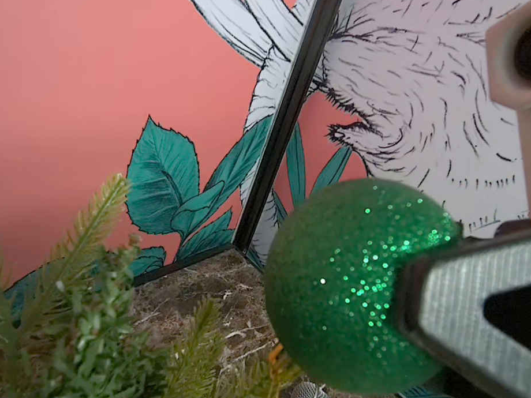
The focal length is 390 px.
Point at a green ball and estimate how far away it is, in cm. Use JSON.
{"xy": [343, 286], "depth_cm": 8.4}
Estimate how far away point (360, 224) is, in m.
0.086
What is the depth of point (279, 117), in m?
0.746
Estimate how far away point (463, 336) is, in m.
0.072
